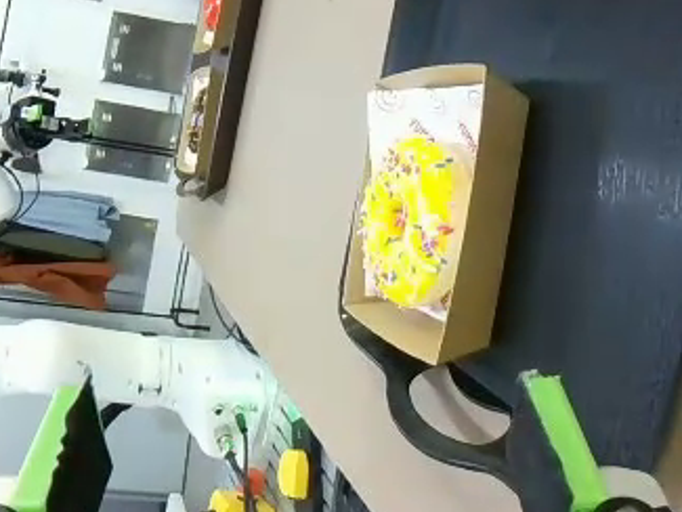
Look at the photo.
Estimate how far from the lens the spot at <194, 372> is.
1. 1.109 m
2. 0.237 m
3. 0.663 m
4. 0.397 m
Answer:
1
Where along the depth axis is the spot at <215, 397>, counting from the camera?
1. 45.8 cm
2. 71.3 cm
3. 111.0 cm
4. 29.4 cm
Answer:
3
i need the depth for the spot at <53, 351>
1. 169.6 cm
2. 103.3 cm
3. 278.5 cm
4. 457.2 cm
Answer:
2
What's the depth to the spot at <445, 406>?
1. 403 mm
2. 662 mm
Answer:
1
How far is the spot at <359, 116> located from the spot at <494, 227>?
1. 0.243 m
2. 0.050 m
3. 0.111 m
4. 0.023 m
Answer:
1
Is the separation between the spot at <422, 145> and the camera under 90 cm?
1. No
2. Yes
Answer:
2
